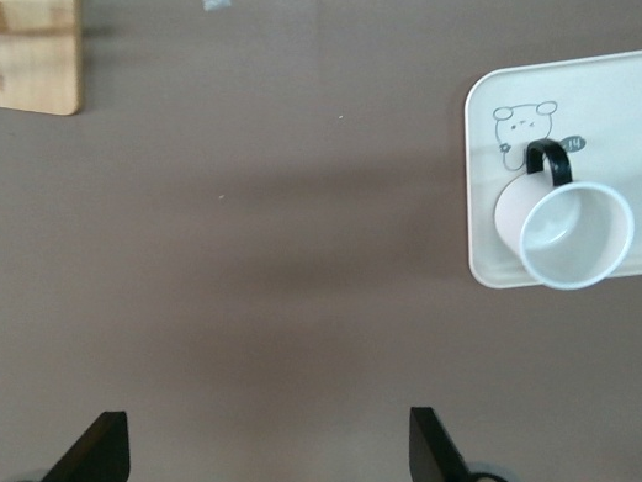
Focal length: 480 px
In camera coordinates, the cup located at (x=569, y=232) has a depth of 0.494 m.
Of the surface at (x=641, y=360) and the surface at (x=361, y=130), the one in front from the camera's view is the surface at (x=361, y=130).
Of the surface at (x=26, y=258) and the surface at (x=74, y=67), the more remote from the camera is the surface at (x=26, y=258).
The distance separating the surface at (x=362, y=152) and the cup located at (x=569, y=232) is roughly 0.228 m.
